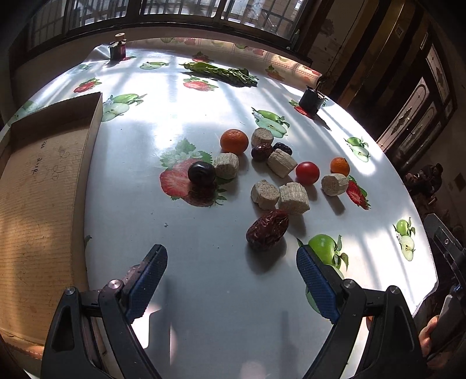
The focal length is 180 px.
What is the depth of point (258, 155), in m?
0.201
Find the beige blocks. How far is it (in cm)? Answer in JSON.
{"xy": [293, 198], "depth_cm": 16.0}
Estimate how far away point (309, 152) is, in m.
0.266
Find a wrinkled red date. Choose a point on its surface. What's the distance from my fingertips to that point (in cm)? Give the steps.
Where the fingertips would meet: at (231, 243), depth ≈ 13.1 cm
Wrinkled red date: at (267, 229), depth ≈ 13.3 cm
Forward = object depth − fingertip depth = 13.3 − 13.1 = 0.2 cm
Right of the fingertips ≈ 2.7 cm
Down from the fingertips ≈ -0.9 cm
Distance = √(forward² + right² + down²) = √(0.2² + 2.7² + (-0.9)²) = 2.9 cm
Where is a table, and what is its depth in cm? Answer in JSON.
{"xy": [204, 306], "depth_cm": 11.0}
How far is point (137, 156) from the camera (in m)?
0.168
